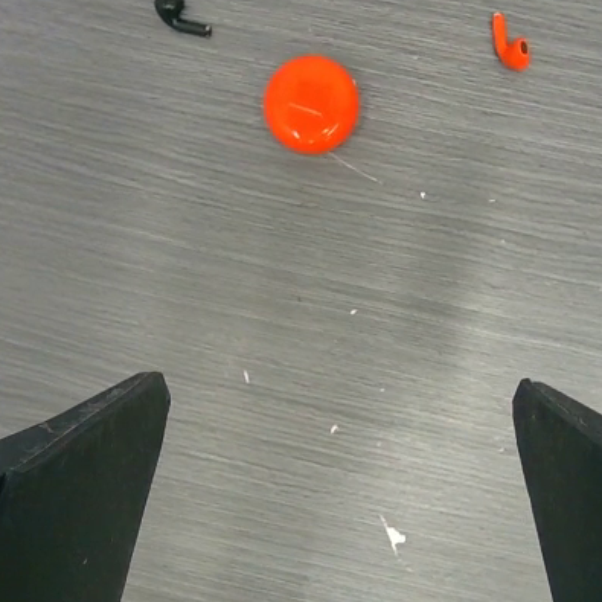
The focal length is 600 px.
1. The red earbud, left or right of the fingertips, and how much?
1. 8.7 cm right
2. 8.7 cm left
1
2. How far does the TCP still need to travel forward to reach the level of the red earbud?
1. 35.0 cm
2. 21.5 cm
2
